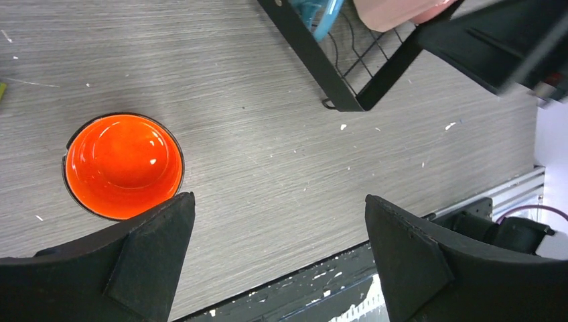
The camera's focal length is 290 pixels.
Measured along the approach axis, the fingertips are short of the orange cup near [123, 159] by 11.3 cm.
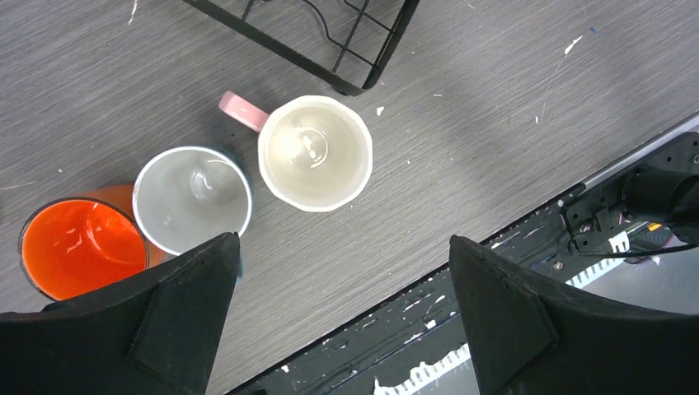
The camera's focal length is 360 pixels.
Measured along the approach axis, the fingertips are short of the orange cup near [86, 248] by 9.2 cm.
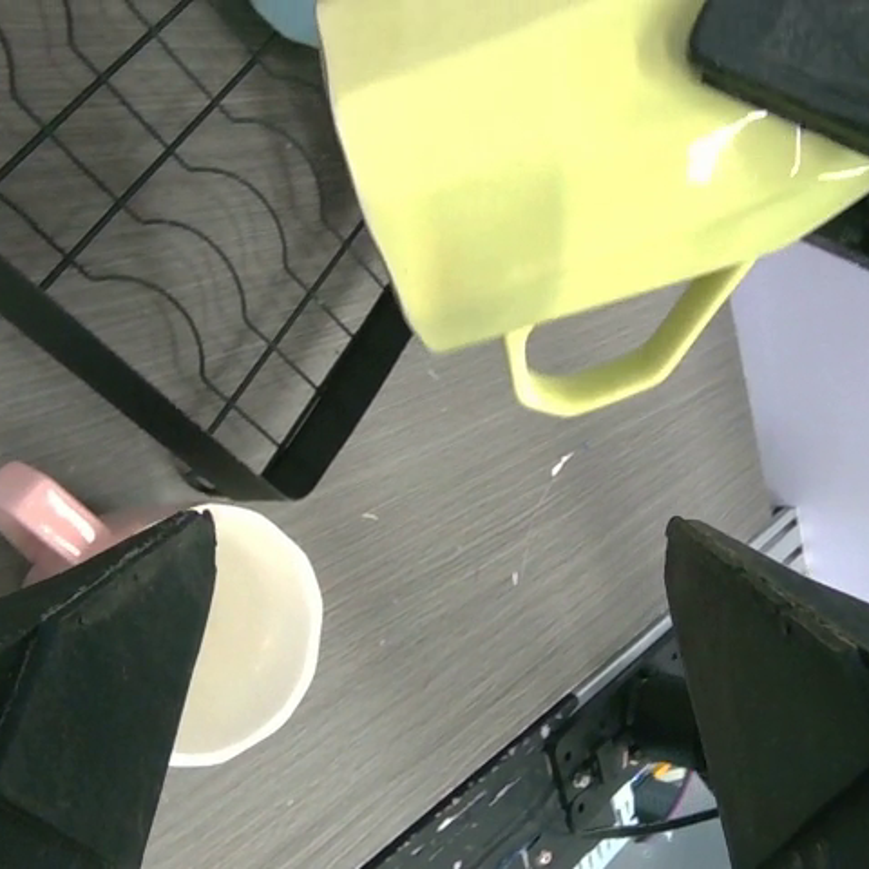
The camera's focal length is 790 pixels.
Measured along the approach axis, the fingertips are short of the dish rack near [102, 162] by 21.8 cm.
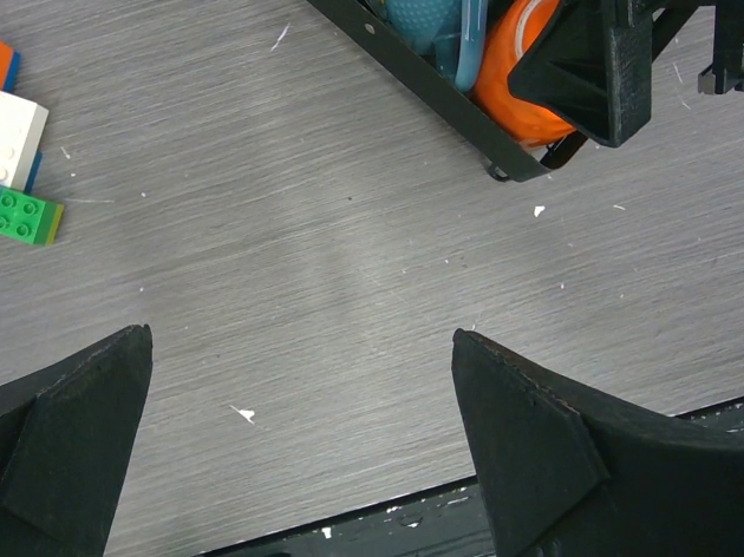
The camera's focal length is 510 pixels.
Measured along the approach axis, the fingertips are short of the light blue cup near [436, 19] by 24.3 cm.
